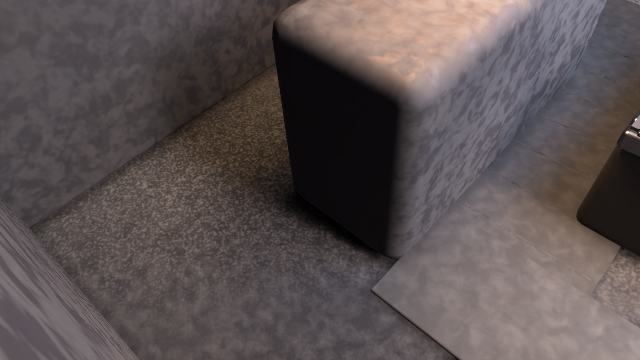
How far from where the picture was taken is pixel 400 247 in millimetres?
1455

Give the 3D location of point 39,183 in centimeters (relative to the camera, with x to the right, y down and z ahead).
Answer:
(-89.9, 1.1, 160.6)

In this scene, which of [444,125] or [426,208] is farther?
[426,208]

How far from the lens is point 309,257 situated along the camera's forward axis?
156.9 cm

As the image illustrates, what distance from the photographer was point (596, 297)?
1439 millimetres

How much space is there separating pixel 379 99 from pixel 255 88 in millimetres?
1120

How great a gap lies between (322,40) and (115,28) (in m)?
0.76

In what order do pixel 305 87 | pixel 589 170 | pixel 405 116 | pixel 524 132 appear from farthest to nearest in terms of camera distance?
pixel 524 132 → pixel 589 170 → pixel 305 87 → pixel 405 116

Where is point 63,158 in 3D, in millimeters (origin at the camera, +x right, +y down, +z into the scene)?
(-831, -70, 1624)

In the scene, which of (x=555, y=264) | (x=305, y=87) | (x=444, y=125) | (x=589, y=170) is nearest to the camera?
(x=444, y=125)

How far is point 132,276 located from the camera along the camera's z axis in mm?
1557

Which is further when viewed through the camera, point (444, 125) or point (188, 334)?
point (188, 334)

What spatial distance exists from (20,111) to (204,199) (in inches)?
23.92

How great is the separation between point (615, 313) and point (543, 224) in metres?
0.33

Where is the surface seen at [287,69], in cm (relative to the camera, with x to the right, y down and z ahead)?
(-8.1, -27.6, 125.1)

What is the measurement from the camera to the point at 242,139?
1.91 metres

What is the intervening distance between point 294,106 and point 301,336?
2.101 feet

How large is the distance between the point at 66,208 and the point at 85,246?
194 millimetres

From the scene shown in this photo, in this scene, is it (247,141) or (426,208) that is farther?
(247,141)

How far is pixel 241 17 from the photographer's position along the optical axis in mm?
1879

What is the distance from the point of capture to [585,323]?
137.3 cm

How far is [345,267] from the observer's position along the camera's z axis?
1.54 metres

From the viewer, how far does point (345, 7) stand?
3.907ft
